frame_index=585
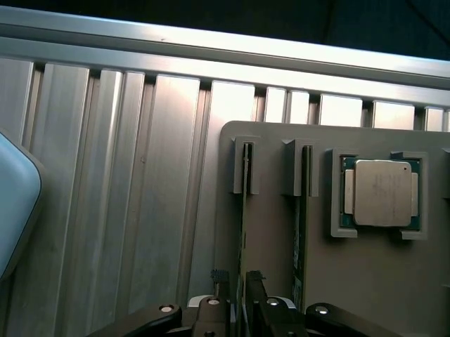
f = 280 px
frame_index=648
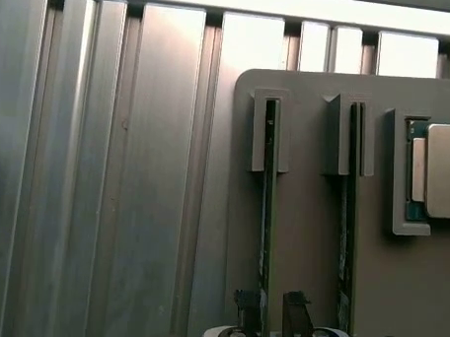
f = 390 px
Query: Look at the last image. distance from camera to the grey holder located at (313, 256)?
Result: about 18.2 cm
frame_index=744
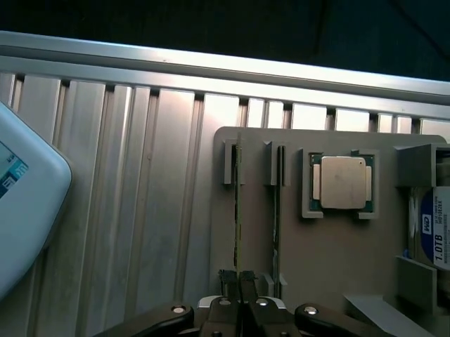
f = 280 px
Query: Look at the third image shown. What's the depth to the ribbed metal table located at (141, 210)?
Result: about 23.9 cm
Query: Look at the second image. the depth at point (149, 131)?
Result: about 19.5 cm
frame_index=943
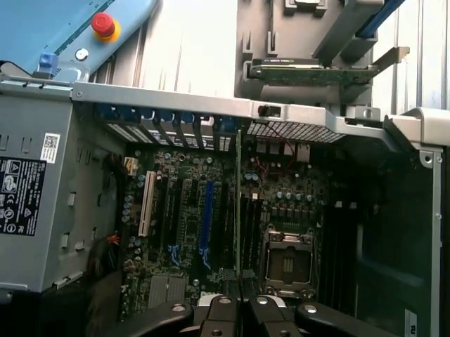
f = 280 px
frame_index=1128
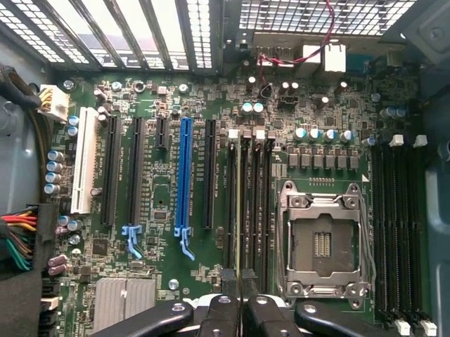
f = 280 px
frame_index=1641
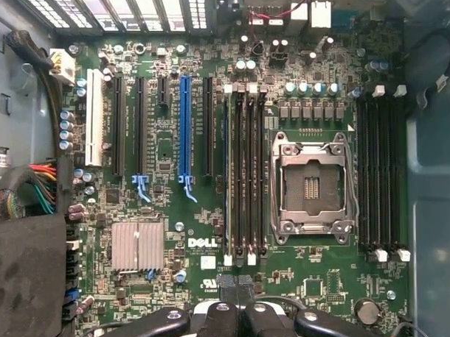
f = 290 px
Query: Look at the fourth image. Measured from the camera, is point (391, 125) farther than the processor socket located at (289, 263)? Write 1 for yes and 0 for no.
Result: 0
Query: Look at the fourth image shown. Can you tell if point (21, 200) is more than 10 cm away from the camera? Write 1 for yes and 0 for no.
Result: 1
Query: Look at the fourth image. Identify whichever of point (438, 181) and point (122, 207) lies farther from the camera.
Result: point (122, 207)
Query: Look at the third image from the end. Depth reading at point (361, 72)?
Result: about 34.6 cm
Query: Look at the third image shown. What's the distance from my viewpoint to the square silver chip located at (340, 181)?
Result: about 22.3 cm
